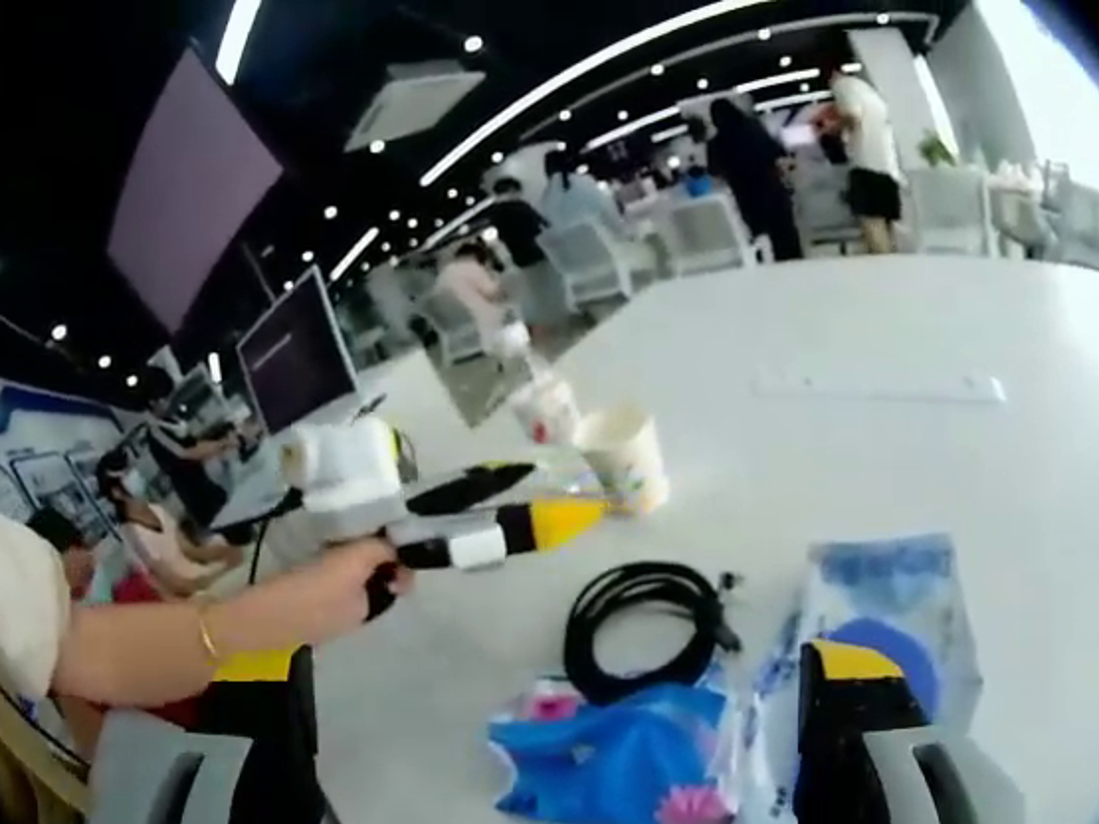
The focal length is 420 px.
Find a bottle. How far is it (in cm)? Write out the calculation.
Location: (541, 397)
Edges: (499, 335), (569, 441)
Size in pixels = √((569 - 499)² + (441 - 335)²) = 127 px
Physical size ≈ 11.5 cm
Distance = focal length × physical size / size in pixels = 420 × 11.5 / 127 = 38.0 cm
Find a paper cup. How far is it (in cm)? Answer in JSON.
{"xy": [626, 476], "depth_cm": 33.0}
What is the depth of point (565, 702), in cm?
23.7
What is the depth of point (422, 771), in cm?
22.6
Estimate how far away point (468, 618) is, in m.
0.34
